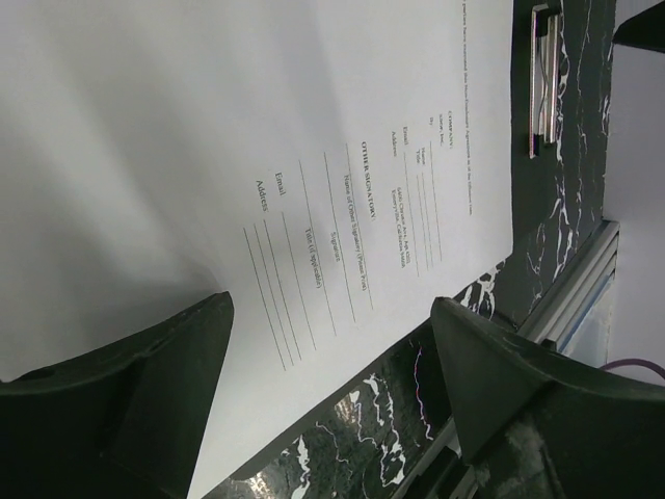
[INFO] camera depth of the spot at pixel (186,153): 5.2 inches.
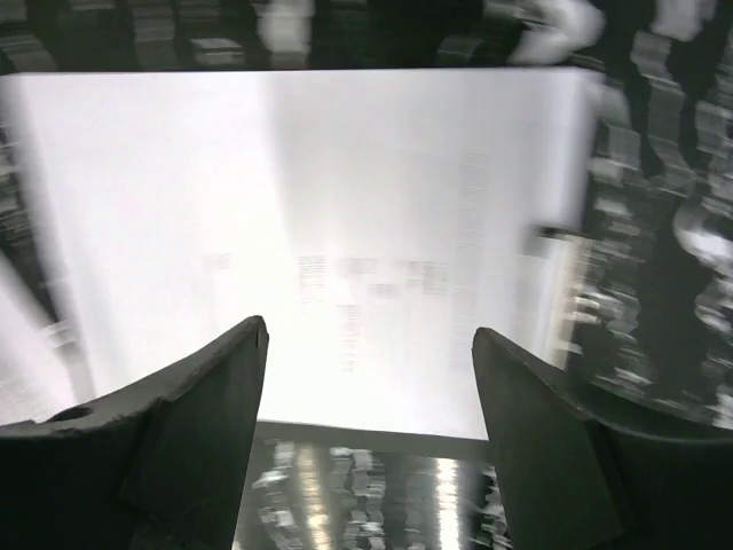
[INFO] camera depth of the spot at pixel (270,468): 12.3 inches.
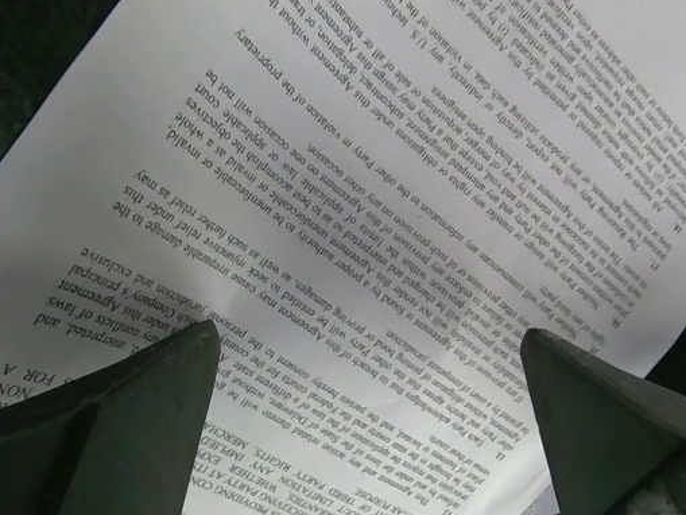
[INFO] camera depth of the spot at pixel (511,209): 6.7 inches.
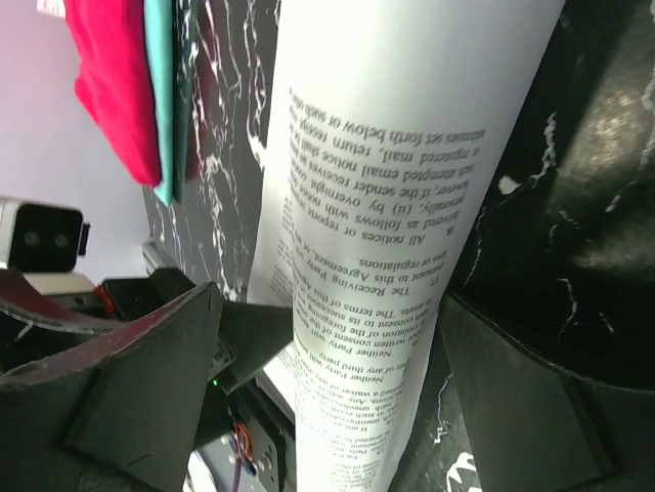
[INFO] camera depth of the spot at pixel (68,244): 9.8 inches.
